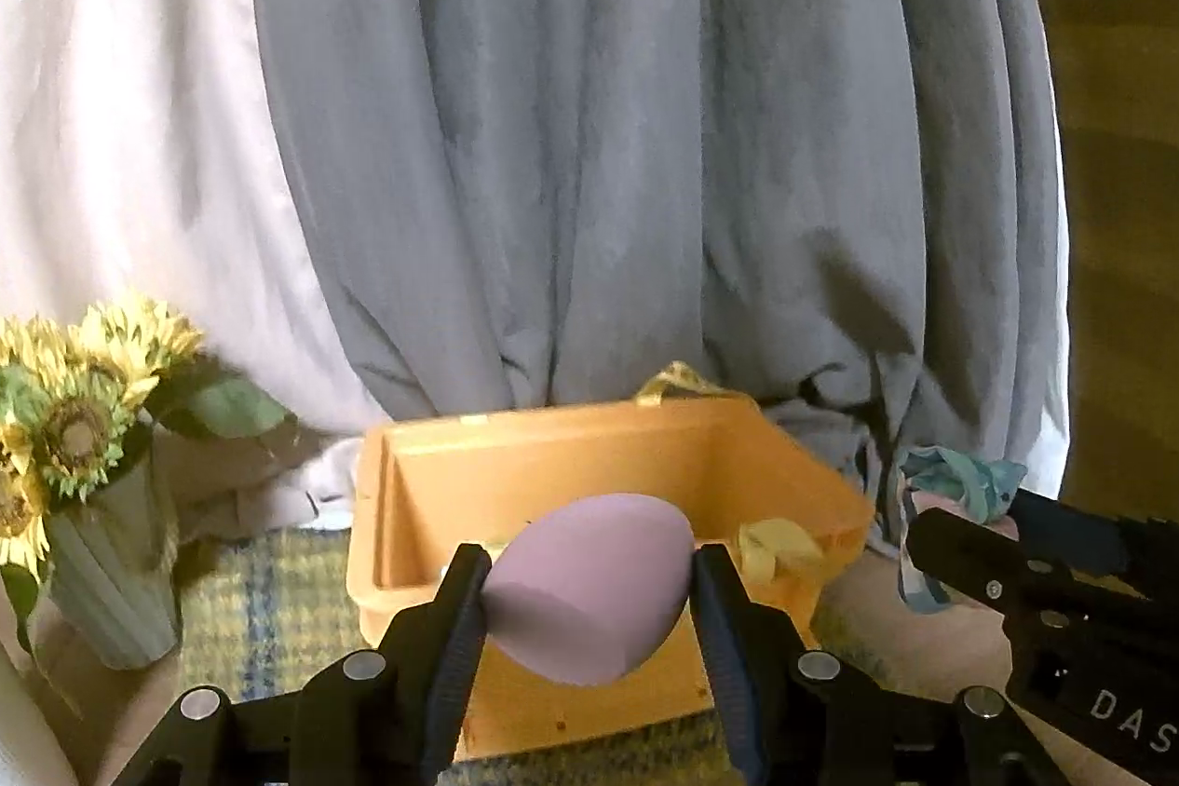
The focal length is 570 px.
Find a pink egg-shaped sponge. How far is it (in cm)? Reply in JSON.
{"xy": [589, 586], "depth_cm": 10.0}
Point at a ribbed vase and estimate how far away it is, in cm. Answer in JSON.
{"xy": [114, 581], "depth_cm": 27.9}
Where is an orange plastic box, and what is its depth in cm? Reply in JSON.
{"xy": [598, 437], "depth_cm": 42.7}
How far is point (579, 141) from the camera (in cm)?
40.1
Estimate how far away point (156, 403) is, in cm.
34.9
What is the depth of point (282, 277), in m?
0.444
